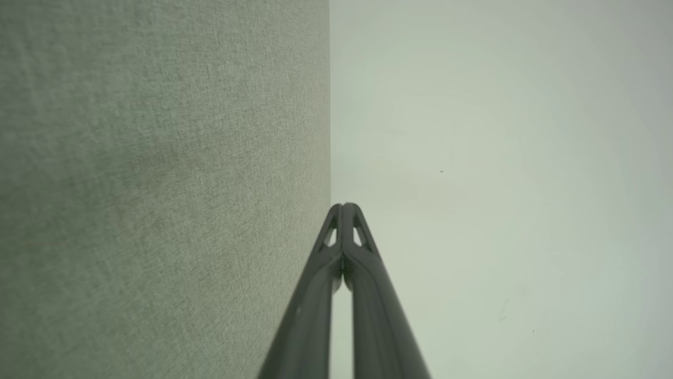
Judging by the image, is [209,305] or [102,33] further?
[209,305]

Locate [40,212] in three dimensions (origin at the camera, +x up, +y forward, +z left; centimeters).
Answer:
(-0.6, 7.4, 8.8)

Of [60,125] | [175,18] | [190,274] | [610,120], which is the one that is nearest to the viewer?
[60,125]

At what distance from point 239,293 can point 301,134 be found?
144mm

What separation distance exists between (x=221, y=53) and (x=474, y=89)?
0.53m

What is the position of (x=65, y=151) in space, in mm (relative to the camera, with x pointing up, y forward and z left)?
(12, 79, 83)

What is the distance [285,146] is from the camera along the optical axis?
21.4 centimetres

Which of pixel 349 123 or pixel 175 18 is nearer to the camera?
pixel 175 18

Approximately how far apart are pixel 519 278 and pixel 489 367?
0.955 ft

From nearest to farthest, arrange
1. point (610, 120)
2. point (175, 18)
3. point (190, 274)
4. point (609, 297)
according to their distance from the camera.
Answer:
point (175, 18)
point (190, 274)
point (610, 120)
point (609, 297)

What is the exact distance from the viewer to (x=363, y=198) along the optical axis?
25.54 inches

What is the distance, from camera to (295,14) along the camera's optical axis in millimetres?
219

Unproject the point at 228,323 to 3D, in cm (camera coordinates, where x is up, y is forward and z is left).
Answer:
(-8.5, 16.3, 6.9)

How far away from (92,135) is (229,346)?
0.14 metres

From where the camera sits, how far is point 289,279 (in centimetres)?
24.8

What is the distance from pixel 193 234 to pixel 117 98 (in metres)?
0.07

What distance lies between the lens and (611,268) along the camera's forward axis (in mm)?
632

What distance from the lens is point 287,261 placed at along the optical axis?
236 millimetres

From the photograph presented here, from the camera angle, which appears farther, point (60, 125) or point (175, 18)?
point (175, 18)

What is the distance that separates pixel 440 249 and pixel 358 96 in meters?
0.42

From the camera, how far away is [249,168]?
0.17 metres

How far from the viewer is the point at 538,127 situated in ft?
1.80

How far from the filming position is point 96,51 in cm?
8.3
